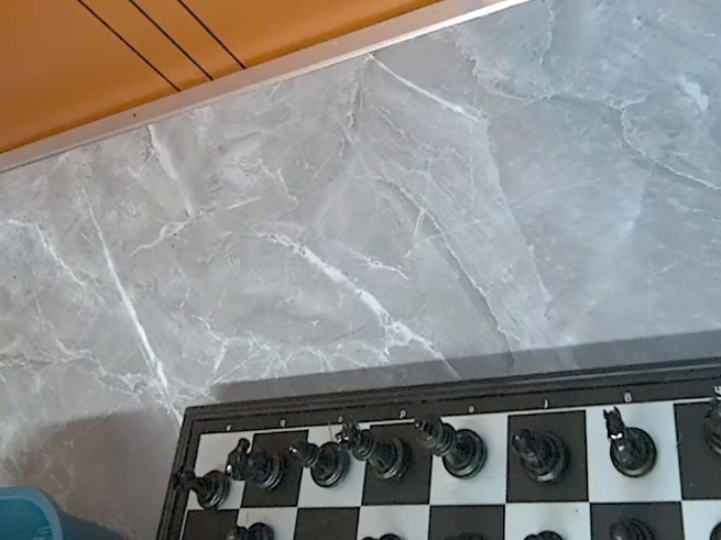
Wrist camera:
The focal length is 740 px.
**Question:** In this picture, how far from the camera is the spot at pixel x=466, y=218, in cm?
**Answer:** 41.1 cm

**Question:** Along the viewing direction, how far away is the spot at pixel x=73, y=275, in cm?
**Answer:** 58.7 cm

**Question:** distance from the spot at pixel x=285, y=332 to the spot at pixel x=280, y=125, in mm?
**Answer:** 156 mm

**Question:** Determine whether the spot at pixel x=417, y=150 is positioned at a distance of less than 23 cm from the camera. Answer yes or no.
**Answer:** no

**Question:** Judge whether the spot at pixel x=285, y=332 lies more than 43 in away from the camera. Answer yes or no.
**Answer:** no

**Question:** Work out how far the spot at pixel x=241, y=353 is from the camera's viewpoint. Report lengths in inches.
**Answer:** 18.2 in

